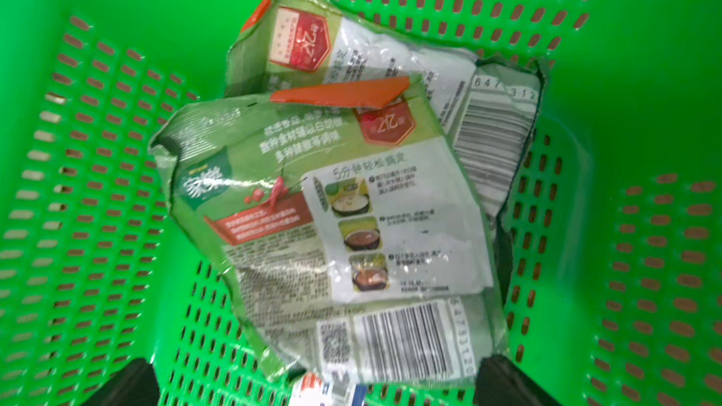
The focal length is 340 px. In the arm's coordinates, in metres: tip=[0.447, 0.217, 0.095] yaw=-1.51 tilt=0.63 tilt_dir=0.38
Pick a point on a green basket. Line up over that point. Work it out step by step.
Green basket: pixel (658, 309)
Going straight down, the gripper lands at: (344, 336)
Gap right in the picture: about 0.116 m
Gap up in the picture: about 0.013 m
Picture right, in the arm's axes = (cos(yaw), sin(yaw)) = (cos(-1.51), sin(-1.51)) = (0.061, -0.998)
Picture up, in the arm's axes = (-sin(yaw), cos(yaw)) = (0.998, 0.061)
Move = gap right * picture right + gap up * picture up = 0.116 * (0.061, -0.998) + 0.013 * (0.998, 0.061) = (0.020, -0.115) m
New position = tip + move = (0.447, 0.217) + (0.020, -0.115) = (0.467, 0.102) m
Length of the move = sqrt(0.020^2 + (-0.115)^2) = 0.117 m
Lined up before the move (within 0.02 m)? 0.117 >= 0.02, so no
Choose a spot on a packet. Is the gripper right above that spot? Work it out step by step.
Packet: pixel (323, 203)
Going straight down, the gripper lands at: (344, 336)
Gap right in the picture: about -0.006 m
Gap up in the picture: about 0.048 m
Picture right, in the arm's axes = (cos(yaw), sin(yaw)) = (cos(-1.51), sin(-1.51)) = (0.061, -0.998)
Picture up, in the arm's axes = (-sin(yaw), cos(yaw)) = (0.998, 0.061)
Move = gap right * picture right + gap up * picture up = -0.006 * (0.061, -0.998) + 0.048 * (0.998, 0.061) = (0.048, 0.009) m
New position = tip + move = (0.447, 0.217) + (0.048, 0.009) = (0.495, 0.226) m
Length of the move = sqrt(0.048^2 + 0.009^2) = 0.049 m
Lined up (within 0.02 m)? 0.049 >= 0.02, so no
